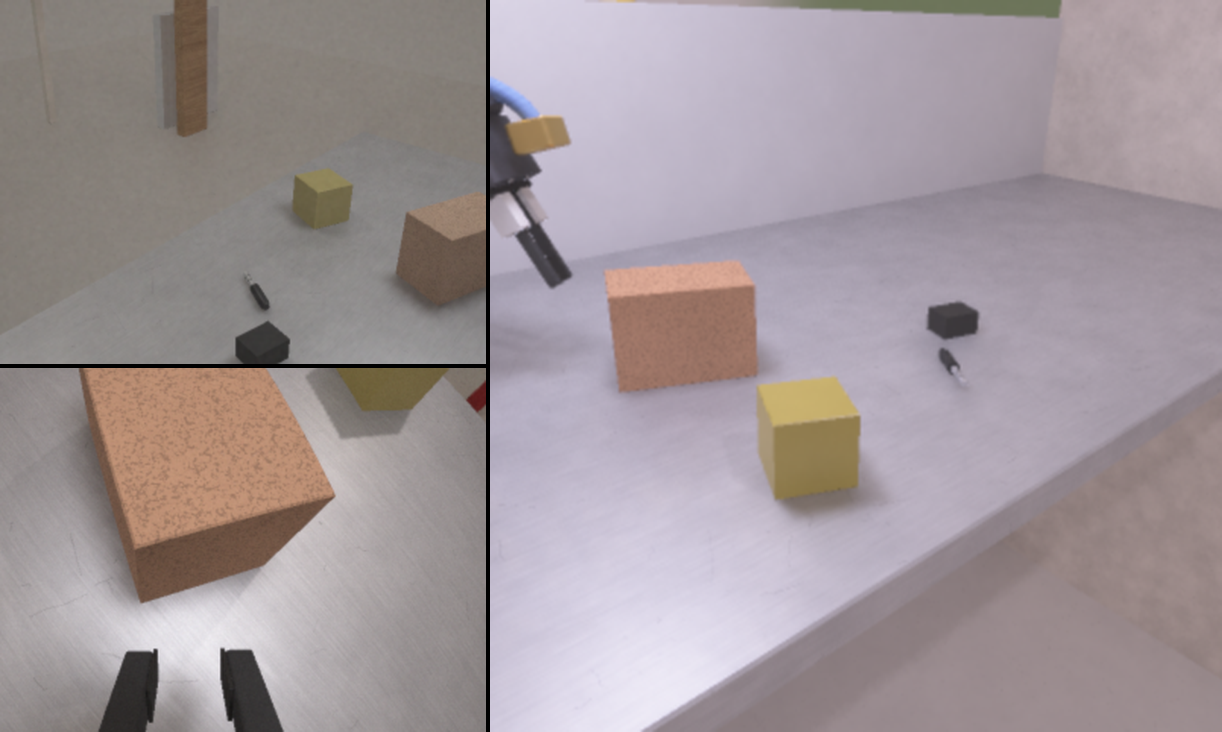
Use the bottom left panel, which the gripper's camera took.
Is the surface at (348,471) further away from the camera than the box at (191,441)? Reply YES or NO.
YES.
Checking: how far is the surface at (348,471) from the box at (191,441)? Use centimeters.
14.9 cm.
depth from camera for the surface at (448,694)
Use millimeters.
202 mm.
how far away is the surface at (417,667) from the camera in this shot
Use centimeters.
20.2 cm.
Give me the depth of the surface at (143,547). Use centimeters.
10.0 cm.
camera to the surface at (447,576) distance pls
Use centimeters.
23.0 cm.
